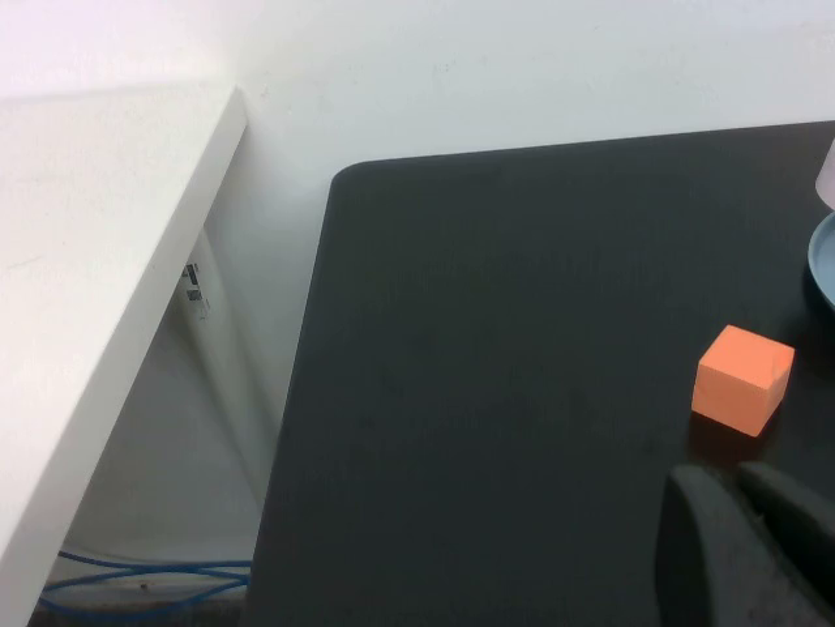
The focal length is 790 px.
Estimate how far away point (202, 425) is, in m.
1.04
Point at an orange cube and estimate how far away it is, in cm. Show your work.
Pixel: (744, 369)
Edge pixels: (723, 423), (758, 336)
Size in pixels = √((758 - 723)² + (423 - 336)²) = 94 px
True size ≈ 5.3 cm
Depth = focal length · true size / size in pixels = 790 · 5.3 / 94 = 44.5 cm
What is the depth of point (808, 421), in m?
0.45
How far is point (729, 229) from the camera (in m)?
0.60
